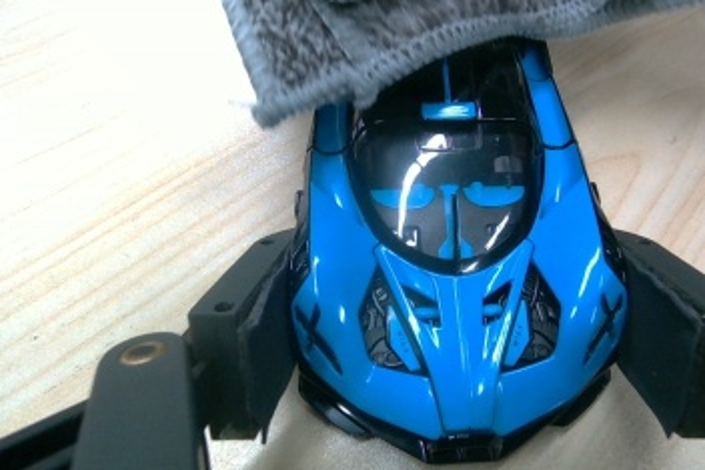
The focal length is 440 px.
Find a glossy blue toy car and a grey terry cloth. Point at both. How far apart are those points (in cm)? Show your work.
Glossy blue toy car: at (459, 291), depth: about 7.6 cm
Grey terry cloth: at (329, 43), depth: about 8.4 cm
Gap in the image plane: about 5.3 cm
Depth gap = 8.4 - 7.6 = 0.8 cm
Distance = sqrt(gap in the image plane^2 + depth gap^2) = sqrt(5.3^2 + 0.8^2) = 5.4 cm
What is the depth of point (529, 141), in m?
0.09
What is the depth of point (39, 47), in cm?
15.5
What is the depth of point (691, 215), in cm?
12.3
